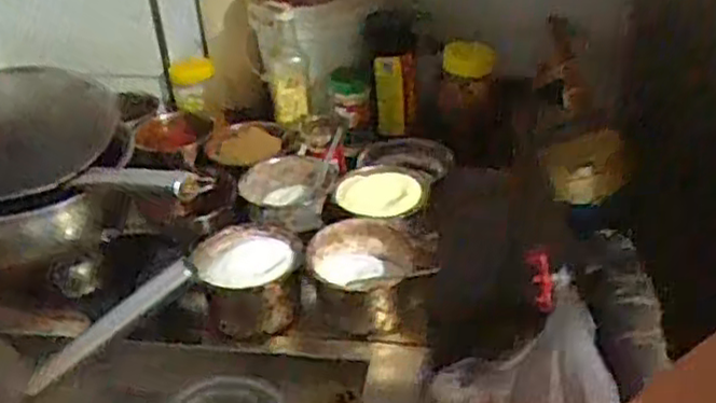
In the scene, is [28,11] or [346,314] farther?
[28,11]

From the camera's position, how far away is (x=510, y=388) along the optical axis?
89.2 cm

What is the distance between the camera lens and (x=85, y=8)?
1257 millimetres

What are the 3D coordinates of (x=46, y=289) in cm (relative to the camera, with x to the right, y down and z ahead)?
(-40.1, 11.3, 98.0)

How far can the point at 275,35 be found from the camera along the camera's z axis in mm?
1164

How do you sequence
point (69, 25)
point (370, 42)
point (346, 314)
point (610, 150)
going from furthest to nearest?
point (69, 25), point (370, 42), point (346, 314), point (610, 150)

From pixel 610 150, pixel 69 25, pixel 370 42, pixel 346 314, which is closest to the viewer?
pixel 610 150

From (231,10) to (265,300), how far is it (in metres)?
0.598

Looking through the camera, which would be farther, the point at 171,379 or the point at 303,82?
the point at 303,82

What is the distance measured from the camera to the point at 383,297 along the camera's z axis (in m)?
0.887

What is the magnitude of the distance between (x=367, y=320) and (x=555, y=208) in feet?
0.836

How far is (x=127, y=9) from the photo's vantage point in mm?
1246

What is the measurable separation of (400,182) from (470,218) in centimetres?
10.7

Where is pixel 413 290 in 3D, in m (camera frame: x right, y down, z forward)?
(0.065, 0.104, 0.889)

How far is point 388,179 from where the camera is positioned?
3.431 feet

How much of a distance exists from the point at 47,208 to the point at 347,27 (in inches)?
19.25

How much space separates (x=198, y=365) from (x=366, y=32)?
1.757ft

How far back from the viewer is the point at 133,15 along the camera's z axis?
1.249m

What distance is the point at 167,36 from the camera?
50.38 inches

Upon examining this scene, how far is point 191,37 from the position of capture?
132.2 centimetres

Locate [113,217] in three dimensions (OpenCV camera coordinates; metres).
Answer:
(-0.313, 0.020, 0.975)

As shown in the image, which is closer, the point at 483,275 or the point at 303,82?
the point at 483,275

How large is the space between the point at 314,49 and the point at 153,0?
11.12 inches
